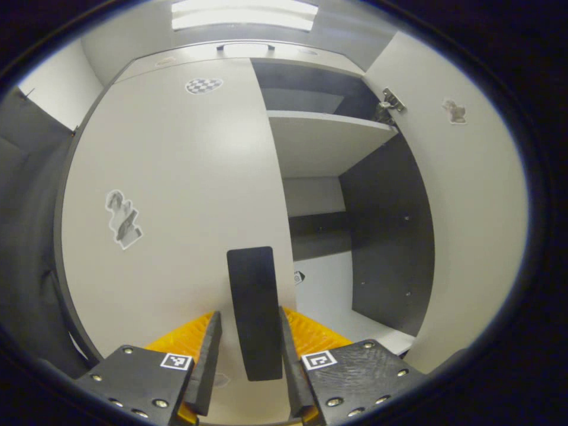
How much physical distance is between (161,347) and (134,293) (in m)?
0.093

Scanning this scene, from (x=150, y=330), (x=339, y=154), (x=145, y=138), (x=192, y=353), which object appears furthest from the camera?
(x=339, y=154)

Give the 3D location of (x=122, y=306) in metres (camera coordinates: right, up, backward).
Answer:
(-0.157, -0.111, -0.116)

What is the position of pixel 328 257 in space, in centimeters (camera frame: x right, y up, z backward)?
(11.6, -12.5, -46.3)

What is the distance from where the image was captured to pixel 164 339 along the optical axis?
75mm

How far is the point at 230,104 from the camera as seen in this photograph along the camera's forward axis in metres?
0.192

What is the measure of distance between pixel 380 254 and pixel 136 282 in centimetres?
42.9

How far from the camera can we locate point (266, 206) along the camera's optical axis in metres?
0.172

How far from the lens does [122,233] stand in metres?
0.134

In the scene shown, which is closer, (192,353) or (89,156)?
(192,353)

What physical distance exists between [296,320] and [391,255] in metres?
0.311

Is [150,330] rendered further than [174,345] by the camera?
Yes

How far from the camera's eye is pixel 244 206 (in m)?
0.168

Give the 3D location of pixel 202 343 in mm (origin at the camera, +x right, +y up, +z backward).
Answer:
(-46, -94, -84)

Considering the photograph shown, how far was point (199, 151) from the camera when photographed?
0.558 feet

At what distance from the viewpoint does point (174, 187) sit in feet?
0.515

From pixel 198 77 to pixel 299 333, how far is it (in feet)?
1.179

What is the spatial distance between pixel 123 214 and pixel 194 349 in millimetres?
155

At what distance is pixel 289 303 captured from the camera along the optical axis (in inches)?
6.13

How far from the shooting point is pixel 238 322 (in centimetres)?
11.7

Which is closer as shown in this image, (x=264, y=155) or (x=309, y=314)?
(x=264, y=155)

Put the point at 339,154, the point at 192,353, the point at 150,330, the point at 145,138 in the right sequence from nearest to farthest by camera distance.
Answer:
the point at 192,353 < the point at 150,330 < the point at 145,138 < the point at 339,154

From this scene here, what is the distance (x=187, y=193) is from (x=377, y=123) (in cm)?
31.8
